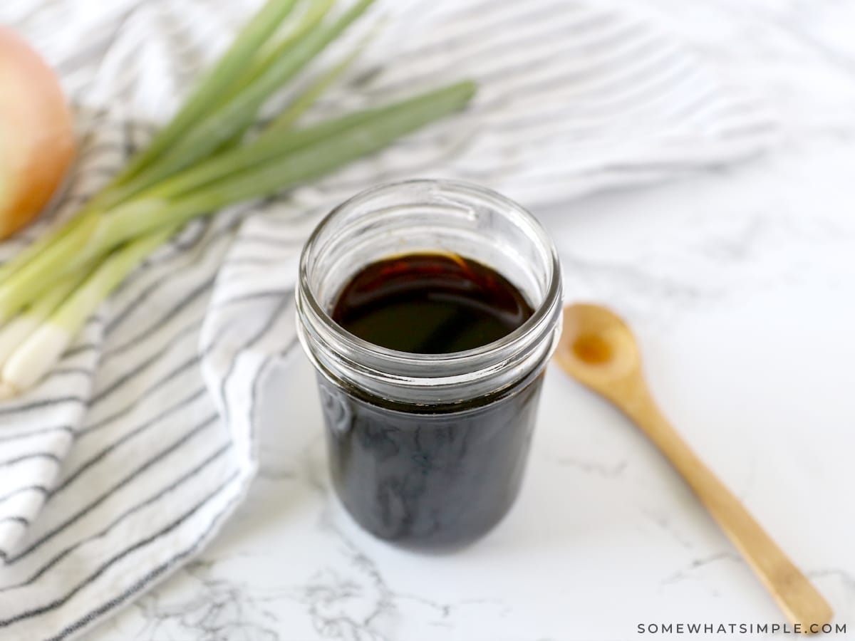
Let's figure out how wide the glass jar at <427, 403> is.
6.3 cm

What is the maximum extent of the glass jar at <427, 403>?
9.9 cm

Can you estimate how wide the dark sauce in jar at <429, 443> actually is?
5.8 cm

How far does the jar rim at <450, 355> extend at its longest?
6.4 cm

